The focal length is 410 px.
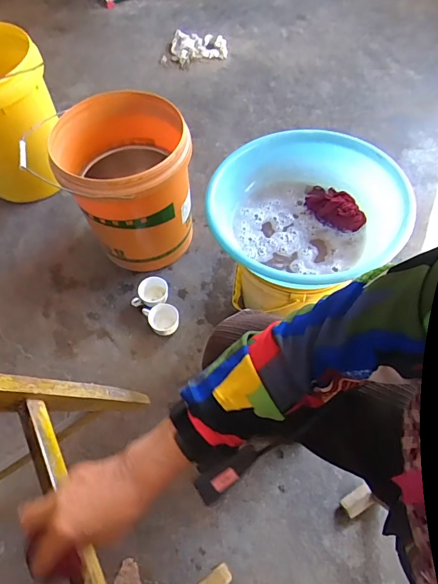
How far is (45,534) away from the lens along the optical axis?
40.8 cm

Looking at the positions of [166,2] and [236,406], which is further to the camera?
[166,2]

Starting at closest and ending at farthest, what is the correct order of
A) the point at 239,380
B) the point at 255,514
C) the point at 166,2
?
the point at 239,380 → the point at 255,514 → the point at 166,2

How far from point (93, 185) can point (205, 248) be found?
1.290ft

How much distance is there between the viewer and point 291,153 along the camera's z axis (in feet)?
2.750

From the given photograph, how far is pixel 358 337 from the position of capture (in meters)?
0.326

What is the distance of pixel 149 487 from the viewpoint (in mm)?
392

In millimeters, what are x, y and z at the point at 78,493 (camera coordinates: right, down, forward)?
(-137, 196, 398)

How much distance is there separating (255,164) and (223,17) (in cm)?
133.4

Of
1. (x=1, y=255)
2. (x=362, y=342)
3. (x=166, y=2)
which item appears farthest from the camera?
(x=166, y=2)

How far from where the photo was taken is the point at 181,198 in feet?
3.130

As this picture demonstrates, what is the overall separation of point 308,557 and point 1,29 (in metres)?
1.403

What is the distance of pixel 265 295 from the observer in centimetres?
83.4

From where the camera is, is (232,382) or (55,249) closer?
(232,382)

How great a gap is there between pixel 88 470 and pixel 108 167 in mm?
808

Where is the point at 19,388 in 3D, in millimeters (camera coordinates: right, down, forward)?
(-254, 123, 520)

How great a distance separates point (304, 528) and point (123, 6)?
210.0cm

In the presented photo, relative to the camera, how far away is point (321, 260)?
779 millimetres

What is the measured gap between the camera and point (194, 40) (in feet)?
5.324

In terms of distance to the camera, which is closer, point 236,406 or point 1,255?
point 236,406

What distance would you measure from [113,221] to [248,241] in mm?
325

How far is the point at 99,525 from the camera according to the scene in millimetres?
385

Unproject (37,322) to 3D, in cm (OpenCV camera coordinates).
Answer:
(-45.5, 7.7, 102.8)
